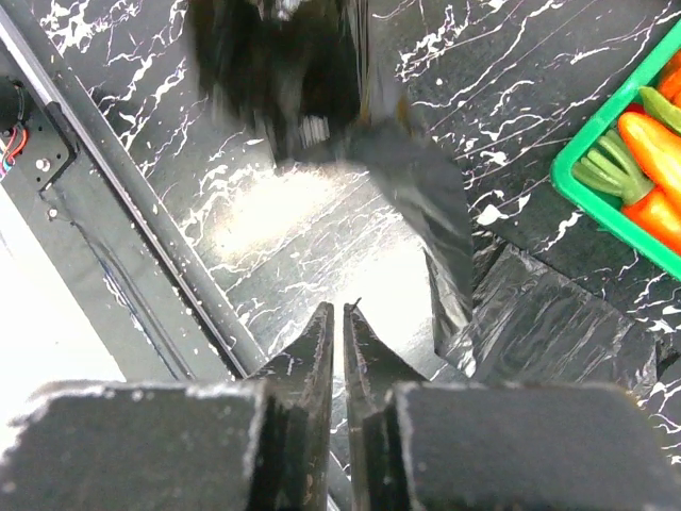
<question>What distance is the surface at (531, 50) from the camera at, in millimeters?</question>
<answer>335 mm</answer>
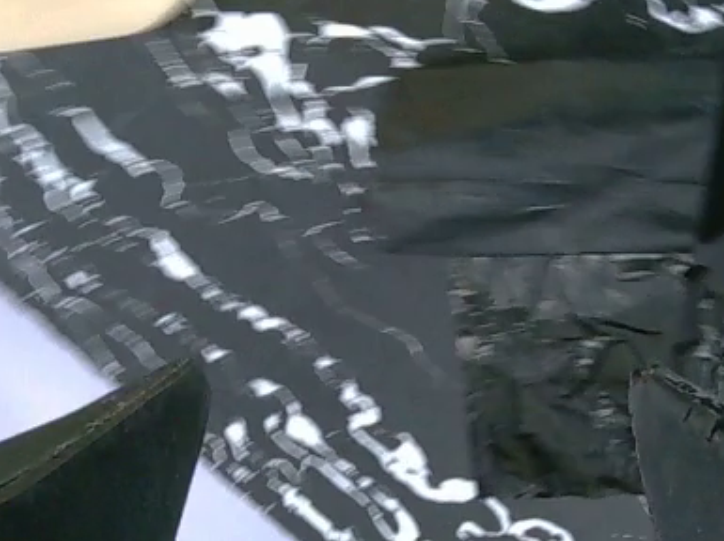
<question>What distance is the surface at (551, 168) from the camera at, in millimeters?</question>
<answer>241 mm</answer>
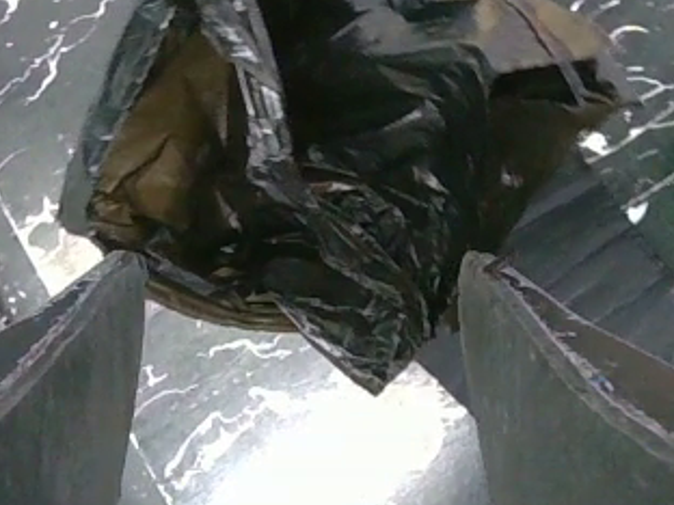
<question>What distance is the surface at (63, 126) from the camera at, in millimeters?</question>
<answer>482 mm</answer>
